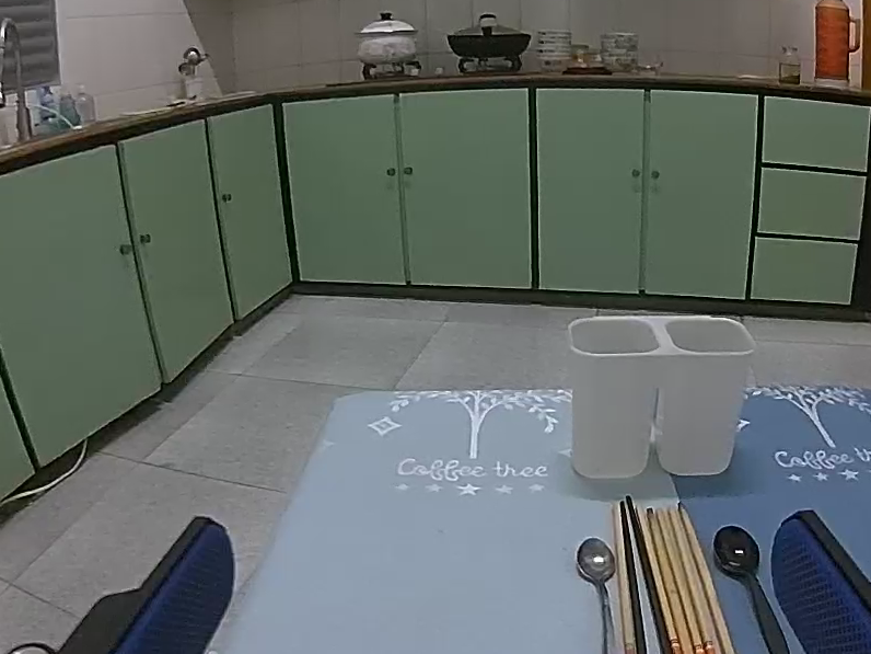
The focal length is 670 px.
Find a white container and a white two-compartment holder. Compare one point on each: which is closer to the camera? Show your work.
White container: pixel (626, 339), depth ≈ 57.2 cm
White two-compartment holder: pixel (687, 368), depth ≈ 52.0 cm
Comparison: 52.0 < 57.2
Answer: white two-compartment holder
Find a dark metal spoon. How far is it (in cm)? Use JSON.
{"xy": [735, 551], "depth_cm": 45.6}
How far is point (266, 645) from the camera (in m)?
0.39
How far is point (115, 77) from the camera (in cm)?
205.9
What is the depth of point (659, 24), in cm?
237.3
